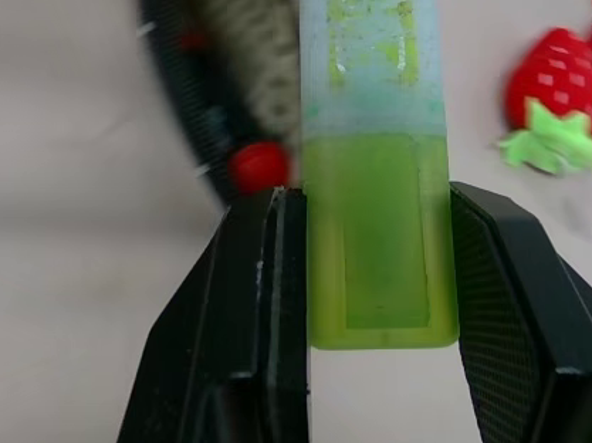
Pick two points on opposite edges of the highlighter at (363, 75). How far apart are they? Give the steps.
Real size ≈ 2.4 cm
Endpoints: (303, 79), (440, 72)
Apparent size = √((440 − 303)² + (79 − 72)²) = 137 px
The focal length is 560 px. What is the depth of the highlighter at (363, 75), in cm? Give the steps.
Distance = focal length × real size / apparent size = 560 × 2.4 / 137 = 9.8 cm
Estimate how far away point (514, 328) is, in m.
0.065
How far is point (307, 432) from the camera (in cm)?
6.2
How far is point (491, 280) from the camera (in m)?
0.073
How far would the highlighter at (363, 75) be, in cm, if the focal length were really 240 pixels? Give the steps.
Distance = focal length × real size / apparent size = 240 × 2.4 / 137 = 4.2 cm
